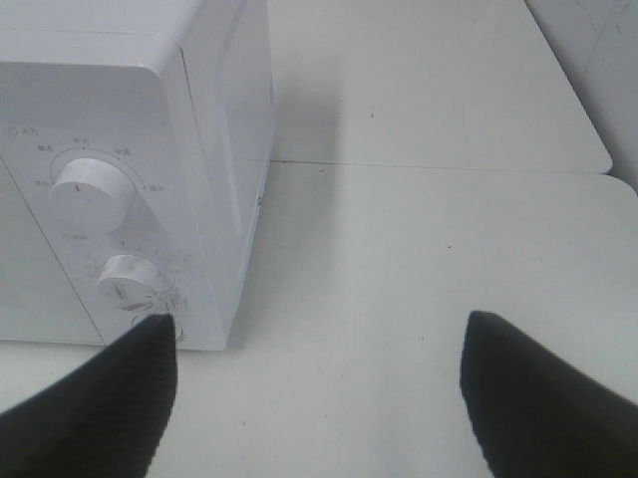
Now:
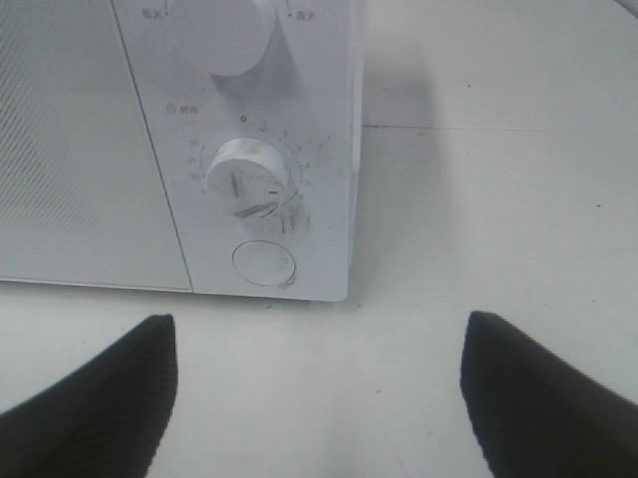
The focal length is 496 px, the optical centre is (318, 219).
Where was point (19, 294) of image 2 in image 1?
out of view
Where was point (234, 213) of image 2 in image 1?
[122, 308]
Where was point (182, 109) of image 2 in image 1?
[74, 236]
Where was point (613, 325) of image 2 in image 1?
[433, 359]
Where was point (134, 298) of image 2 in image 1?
[59, 345]
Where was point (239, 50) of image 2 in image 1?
[105, 220]
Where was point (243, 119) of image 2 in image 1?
[123, 244]
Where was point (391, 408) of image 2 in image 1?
[253, 436]
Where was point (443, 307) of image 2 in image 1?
[308, 346]
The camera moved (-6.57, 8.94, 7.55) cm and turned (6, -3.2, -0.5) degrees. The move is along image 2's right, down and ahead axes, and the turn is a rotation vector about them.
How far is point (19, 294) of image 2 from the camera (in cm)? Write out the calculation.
In image 1: out of view, so can't triangulate
Estimated depth ≈ 32.8 cm
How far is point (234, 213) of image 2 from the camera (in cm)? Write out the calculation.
In image 1: (122, 308)
Lens distortion: small
Without the rotation = (122, 308) rotated by (-6, 3.2, 0.5) degrees = (148, 359)
Shift in y = 359 − 213 = 146 px
Pixels from centre = 359 − 219 = 140 px
Depth = (focal length × move down − pixels from centre × move ahead) ÷ shift = (496 × 8.94 − 140 × 7.55) ÷ 146 = (4434.24 − 1057) ÷ 146 = 3377.24 ÷ 146 = 23.1 cm
